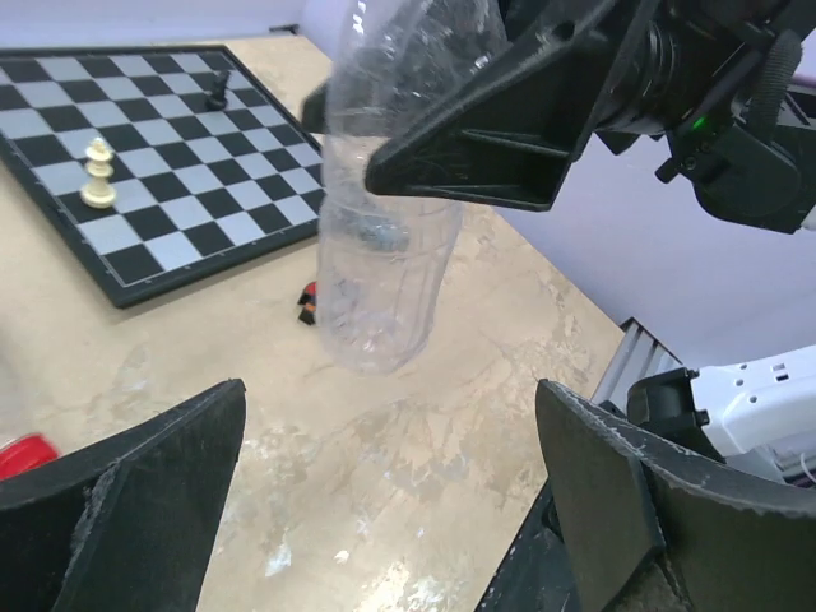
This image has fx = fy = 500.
Of the two upright gridlines in a rule-of-thirds overlay, which one, left or right, is more distant from the small red plastic cap @ (32, 451)? Answer: right
To reach the small red plastic cap @ (32, 451) from the image centre, should the gripper move towards or away from the image's left edge? Answer: towards
